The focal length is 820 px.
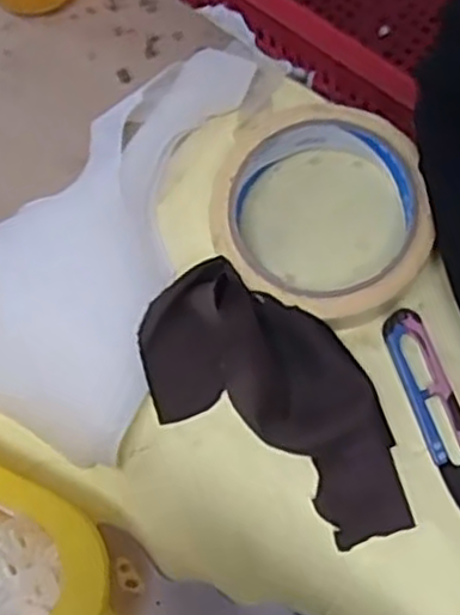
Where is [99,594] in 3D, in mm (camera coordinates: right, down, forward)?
(-50, 110, 307)

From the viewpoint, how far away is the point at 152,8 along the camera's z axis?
1.390ft

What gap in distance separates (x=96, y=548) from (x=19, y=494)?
0.037 metres

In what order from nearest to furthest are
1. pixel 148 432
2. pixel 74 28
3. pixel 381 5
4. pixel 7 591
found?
1. pixel 7 591
2. pixel 148 432
3. pixel 74 28
4. pixel 381 5

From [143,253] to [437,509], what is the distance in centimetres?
17.2

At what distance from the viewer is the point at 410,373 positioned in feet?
1.170

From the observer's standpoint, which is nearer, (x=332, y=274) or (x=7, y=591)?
(x=7, y=591)

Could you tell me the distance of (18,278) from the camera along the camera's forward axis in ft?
1.227

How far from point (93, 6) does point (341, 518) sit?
10.83 inches

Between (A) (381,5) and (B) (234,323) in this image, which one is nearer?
(B) (234,323)

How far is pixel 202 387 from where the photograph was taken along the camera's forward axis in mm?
360

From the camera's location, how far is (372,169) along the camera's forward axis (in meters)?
0.386

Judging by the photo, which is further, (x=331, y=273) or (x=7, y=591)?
(x=331, y=273)

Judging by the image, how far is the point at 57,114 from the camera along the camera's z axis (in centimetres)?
41.3

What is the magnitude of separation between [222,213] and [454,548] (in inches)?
6.92

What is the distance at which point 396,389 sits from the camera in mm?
356

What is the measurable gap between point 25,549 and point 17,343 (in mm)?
92

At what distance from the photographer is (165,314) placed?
358 millimetres

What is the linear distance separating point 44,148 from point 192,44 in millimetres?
87

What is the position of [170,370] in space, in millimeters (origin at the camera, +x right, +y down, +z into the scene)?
(-26, 28, 358)

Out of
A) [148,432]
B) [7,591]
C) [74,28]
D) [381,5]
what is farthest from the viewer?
[381,5]

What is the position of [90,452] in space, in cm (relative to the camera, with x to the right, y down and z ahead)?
(-6.0, 6.3, 35.4)

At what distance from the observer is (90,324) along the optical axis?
36.5 cm
